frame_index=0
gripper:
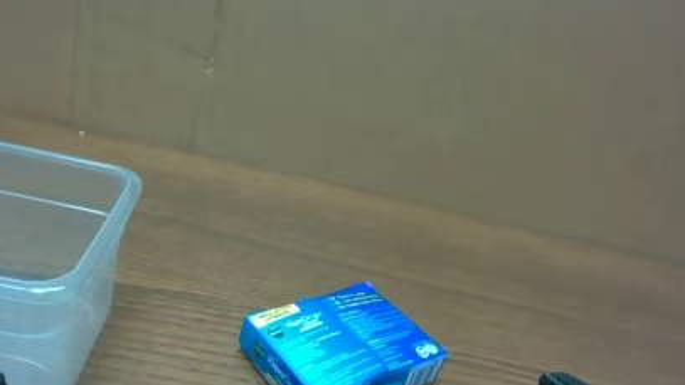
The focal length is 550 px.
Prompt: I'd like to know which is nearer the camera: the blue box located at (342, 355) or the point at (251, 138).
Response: the blue box located at (342, 355)

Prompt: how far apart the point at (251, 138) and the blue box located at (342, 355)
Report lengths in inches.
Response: 14 in

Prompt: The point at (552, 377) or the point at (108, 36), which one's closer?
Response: the point at (552, 377)

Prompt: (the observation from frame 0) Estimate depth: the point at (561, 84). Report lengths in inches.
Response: 24 in

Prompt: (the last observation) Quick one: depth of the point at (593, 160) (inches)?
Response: 26 in

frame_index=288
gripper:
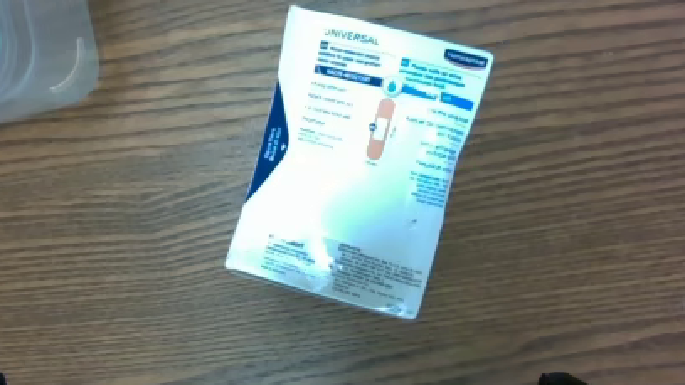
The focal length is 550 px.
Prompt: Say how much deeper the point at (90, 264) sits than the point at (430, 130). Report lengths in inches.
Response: 2 in

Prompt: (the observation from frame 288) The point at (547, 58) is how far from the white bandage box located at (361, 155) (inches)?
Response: 4 in

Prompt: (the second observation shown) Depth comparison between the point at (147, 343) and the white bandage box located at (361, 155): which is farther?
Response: the point at (147, 343)

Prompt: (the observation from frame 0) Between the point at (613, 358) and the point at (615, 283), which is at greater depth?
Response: the point at (615, 283)

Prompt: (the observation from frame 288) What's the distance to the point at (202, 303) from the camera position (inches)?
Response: 10 in

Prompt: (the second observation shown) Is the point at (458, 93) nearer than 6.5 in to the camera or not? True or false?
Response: false

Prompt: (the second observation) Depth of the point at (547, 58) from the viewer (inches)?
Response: 10 in

